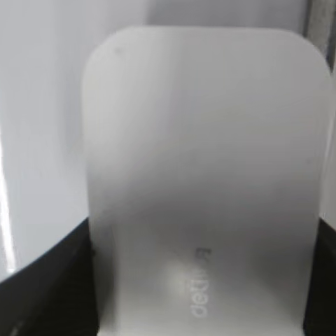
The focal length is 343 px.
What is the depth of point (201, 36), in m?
0.08
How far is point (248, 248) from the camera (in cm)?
9.0
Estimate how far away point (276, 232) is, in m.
0.09
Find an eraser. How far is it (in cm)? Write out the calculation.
Position in the image: (205, 139)
Endpoints: (87, 181), (320, 181)
Size in pixels = 320 − 87 = 233 px
Real size ≈ 5.9 cm
Depth = focal length × real size ÷ size in pixels = 343 × 5.9 ÷ 233 = 8.7 cm
